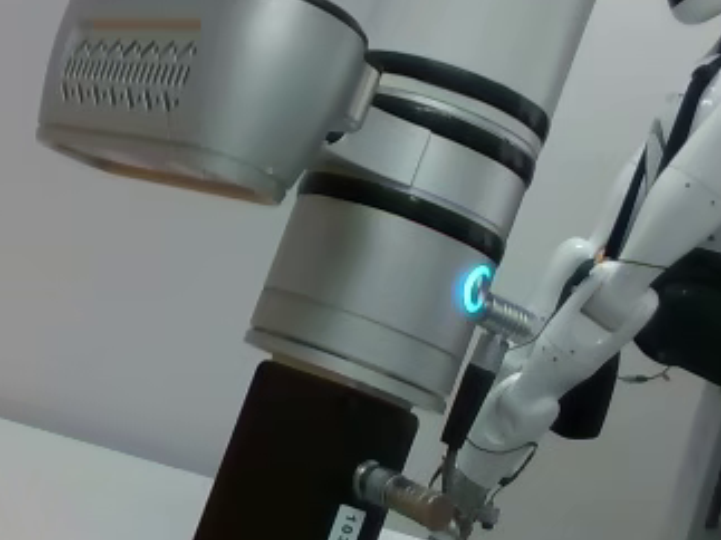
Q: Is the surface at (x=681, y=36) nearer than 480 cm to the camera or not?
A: yes
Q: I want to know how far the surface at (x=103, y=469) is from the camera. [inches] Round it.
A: Roughly 29 in from the viewpoint.
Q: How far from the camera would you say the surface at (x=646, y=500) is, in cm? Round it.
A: It's 256 cm away.
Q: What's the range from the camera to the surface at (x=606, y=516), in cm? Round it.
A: About 257 cm from the camera.
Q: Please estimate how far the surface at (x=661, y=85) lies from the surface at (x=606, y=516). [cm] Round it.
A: approx 79 cm
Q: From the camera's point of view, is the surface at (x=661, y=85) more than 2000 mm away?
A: yes
